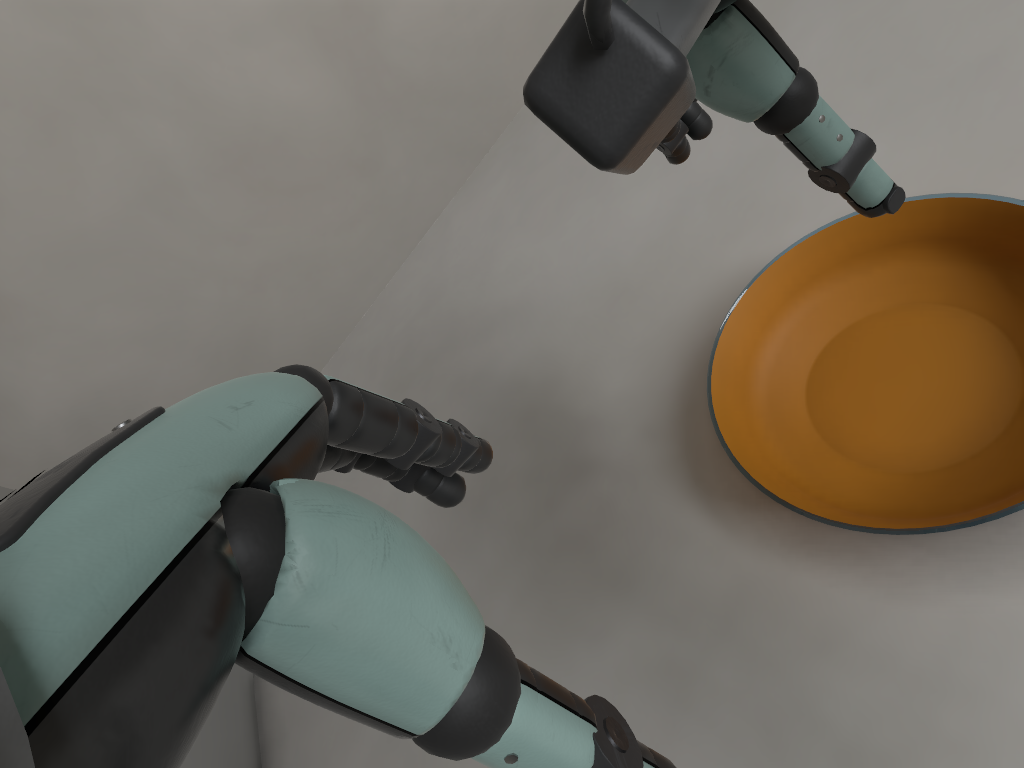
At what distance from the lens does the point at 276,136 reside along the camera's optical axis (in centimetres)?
101.0

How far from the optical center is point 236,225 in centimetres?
105.4

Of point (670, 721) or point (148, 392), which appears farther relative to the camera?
point (148, 392)

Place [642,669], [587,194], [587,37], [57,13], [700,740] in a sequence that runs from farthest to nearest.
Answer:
[57,13] → [587,194] → [642,669] → [700,740] → [587,37]

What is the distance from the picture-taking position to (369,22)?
983 millimetres

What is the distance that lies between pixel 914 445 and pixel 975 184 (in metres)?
0.172

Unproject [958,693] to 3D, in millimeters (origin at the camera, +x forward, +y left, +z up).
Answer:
(270, -202, -140)

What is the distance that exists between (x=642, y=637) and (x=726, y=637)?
55 millimetres

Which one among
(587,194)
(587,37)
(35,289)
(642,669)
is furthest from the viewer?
(35,289)

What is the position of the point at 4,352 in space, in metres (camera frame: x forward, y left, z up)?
(1.003, 0.853, 0.053)

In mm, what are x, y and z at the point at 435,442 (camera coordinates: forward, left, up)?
(155, 20, -15)

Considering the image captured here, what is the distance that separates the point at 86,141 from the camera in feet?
2.977

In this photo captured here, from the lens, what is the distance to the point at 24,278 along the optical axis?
0.962m

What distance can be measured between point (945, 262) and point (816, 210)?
10.9 centimetres

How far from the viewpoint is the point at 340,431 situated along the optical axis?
0.125 metres

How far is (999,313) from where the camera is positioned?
12.39 inches

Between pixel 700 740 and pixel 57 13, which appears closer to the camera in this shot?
pixel 700 740

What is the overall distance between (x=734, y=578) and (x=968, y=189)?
0.902ft

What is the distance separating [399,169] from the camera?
112.2 centimetres

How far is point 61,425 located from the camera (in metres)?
1.100

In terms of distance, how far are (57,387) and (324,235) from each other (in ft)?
1.781

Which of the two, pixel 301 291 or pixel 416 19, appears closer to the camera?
pixel 416 19

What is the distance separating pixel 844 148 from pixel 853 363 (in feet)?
0.696
